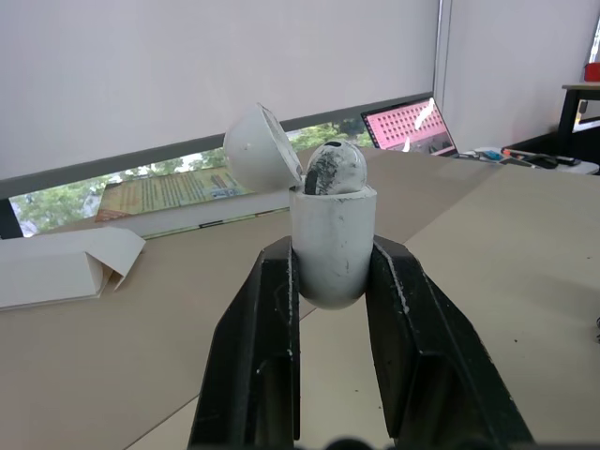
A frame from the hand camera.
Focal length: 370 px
in the picture how much farther away pixel 106,262 is than pixel 236,322
A: 5.9 in
B: 8.6 in
Answer:
B
What's the length of the vector from the case located at 331,239 to pixel 352,161?
Answer:
0.7 in
Where along the depth axis is the case located at 331,239, counting from the camera?
A: 0.9 in
B: 5.3 in
C: 1.7 in
D: 3.0 in
Answer:
D
Give me the depth of pixel 399,332.
A: 1.6 in
B: 5.6 in
C: 2.5 in
D: 3.7 in
Answer:
C
